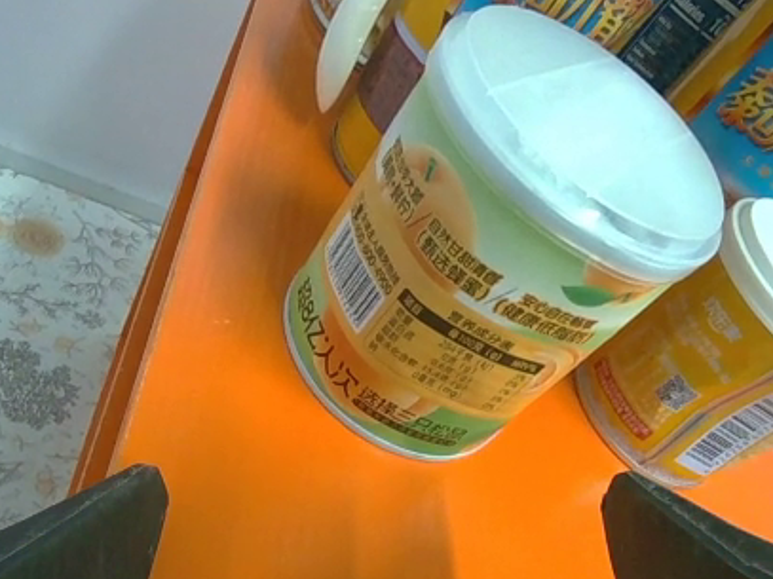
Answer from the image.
(1) Give your best guess for how wide the green-labelled short can seen at (513,232) is. I need it in cm. Tell me briefly.
Solution: My estimate is 6.7 centimeters.
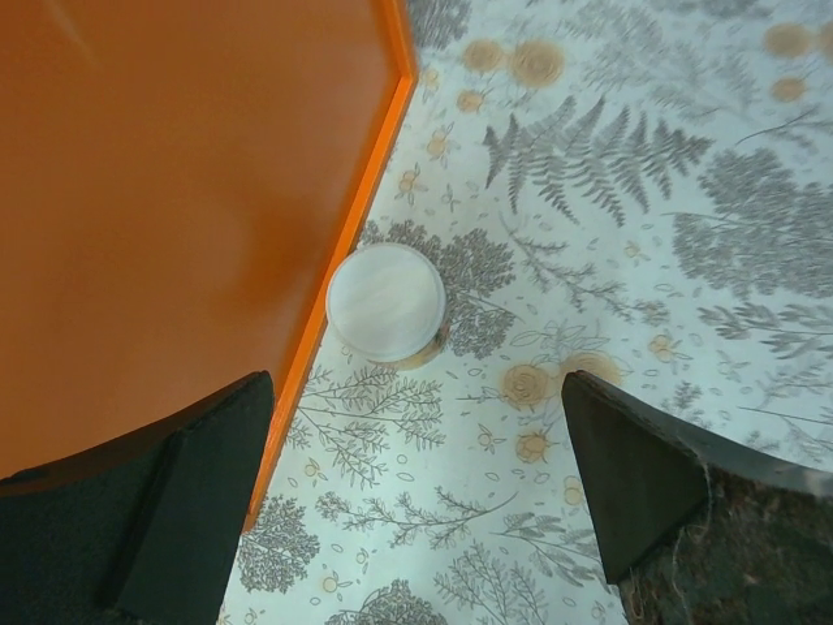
(2) Give your best guess for how wide the pale round lid seen at (385,302) is. I need it in cm. Tell me briefly.
Solution: My estimate is 6.6 centimeters.
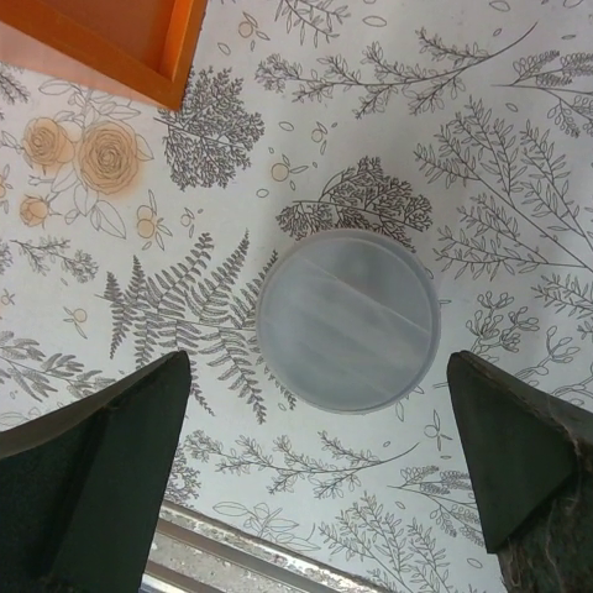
(3) Give your best guess for how wide the round pale lid seen at (347,321) is. I need it in cm. Tell me briefly.
Solution: My estimate is 6.8 centimeters.
